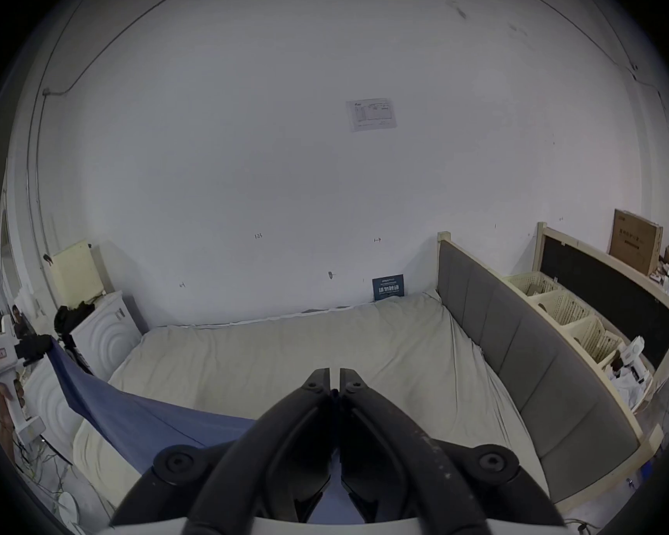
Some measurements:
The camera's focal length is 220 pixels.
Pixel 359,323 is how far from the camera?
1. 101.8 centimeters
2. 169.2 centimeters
1.
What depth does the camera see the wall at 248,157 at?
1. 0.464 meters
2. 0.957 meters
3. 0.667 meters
2.
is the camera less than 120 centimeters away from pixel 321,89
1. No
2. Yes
2.
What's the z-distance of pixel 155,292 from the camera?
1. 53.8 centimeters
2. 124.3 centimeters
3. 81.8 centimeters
2.
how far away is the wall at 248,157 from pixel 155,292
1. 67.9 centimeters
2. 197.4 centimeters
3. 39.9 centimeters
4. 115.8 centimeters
4.
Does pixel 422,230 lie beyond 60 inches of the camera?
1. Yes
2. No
2.
